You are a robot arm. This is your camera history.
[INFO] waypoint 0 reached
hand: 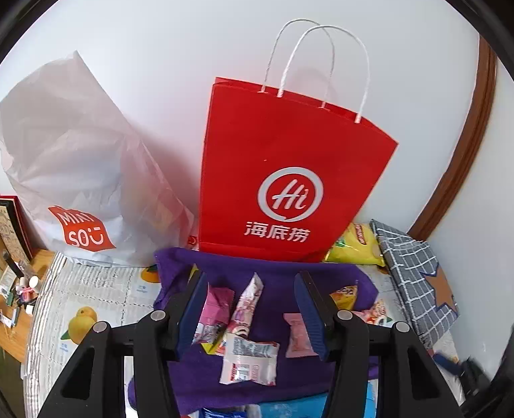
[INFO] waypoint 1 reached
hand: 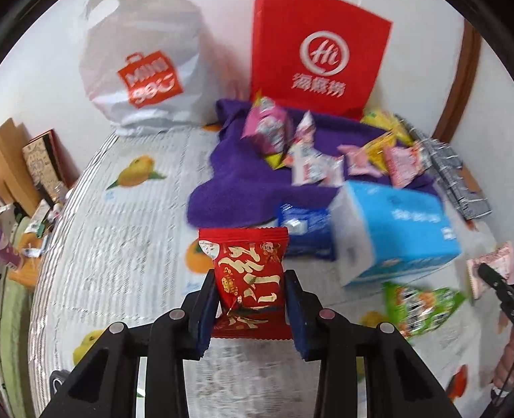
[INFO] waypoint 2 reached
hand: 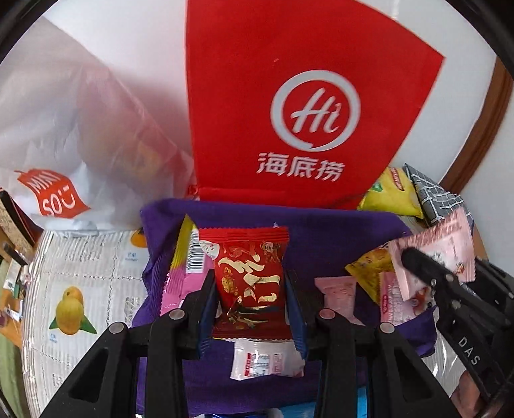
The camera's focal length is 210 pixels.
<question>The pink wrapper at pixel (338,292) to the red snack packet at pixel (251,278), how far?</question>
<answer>14.3 cm</answer>
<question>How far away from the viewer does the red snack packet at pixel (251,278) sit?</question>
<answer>9.9 cm</answer>
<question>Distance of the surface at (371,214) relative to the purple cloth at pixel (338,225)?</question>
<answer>5.8 cm</answer>
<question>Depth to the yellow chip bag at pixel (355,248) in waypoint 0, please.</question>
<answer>38.4 cm</answer>
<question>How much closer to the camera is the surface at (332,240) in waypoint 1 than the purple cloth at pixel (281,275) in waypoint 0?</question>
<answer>13.6 cm</answer>
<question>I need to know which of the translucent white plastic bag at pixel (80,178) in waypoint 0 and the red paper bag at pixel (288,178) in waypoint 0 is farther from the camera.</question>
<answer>the red paper bag</answer>
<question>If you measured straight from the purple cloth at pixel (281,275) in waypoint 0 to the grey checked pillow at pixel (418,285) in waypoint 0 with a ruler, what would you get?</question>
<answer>37.4 cm</answer>
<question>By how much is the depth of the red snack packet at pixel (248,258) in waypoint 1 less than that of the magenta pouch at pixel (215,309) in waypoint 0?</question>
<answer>10.1 cm</answer>
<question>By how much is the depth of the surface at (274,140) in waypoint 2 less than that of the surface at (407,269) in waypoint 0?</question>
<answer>21.6 cm</answer>
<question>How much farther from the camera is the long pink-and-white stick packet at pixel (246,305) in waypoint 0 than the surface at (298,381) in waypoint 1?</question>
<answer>13.7 cm</answer>
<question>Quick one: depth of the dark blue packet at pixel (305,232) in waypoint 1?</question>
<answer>18.6 cm</answer>
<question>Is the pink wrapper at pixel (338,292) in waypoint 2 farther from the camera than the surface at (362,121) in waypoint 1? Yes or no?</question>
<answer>no</answer>
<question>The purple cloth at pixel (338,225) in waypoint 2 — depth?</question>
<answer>26.1 cm</answer>
